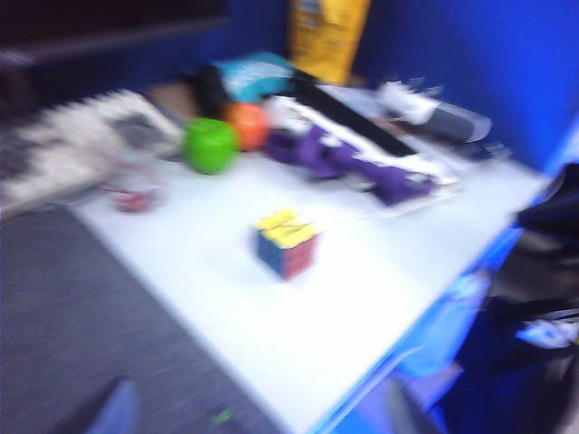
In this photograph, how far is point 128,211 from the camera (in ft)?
1.770

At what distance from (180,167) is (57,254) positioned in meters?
0.231

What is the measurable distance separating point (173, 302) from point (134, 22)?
36.0 centimetres

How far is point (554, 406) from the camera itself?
3.053ft

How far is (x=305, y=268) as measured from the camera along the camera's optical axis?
0.506 meters

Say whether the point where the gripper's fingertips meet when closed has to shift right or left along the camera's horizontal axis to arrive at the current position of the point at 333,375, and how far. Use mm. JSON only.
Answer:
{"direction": "right", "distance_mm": 45}

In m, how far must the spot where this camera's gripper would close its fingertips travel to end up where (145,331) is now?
0.338

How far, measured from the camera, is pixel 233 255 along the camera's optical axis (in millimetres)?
510

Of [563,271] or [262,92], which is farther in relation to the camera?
[563,271]

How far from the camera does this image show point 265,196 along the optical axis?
0.607 m

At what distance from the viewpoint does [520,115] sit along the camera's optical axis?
0.731 metres

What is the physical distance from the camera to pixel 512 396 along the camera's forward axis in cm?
92.2

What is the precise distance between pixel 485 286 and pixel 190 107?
61.6cm

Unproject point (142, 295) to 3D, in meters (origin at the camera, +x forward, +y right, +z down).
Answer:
(0.427, -0.160, 0.080)

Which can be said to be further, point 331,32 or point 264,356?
point 331,32

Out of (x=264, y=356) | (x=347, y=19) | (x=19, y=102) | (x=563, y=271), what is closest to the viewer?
(x=264, y=356)

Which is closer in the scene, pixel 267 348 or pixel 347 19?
pixel 267 348

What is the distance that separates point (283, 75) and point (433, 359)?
624 mm

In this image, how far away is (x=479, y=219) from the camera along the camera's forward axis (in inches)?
25.01

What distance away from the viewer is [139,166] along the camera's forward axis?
1.640 feet

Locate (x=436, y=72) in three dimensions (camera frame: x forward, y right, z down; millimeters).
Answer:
(801, 270, -283)

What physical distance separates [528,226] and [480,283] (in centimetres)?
45.4

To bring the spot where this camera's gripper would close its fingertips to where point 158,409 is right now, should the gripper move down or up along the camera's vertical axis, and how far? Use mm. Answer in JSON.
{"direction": "down", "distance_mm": 121}

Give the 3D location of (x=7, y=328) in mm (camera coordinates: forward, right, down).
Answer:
(379, -267, 102)

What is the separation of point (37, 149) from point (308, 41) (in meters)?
0.550

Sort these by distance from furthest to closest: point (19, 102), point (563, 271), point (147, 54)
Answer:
point (563, 271)
point (147, 54)
point (19, 102)

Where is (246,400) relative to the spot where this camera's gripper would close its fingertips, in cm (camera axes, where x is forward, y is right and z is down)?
(26.2, -3.5, 12.0)
